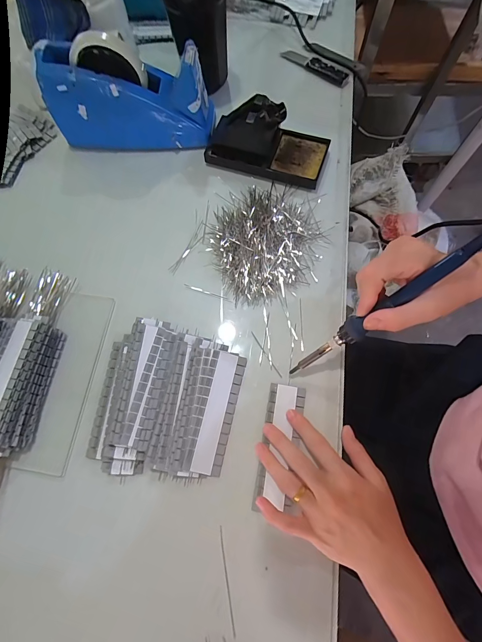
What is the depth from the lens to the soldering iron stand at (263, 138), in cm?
41.5
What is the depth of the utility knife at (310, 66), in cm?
49.2
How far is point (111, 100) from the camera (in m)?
0.385
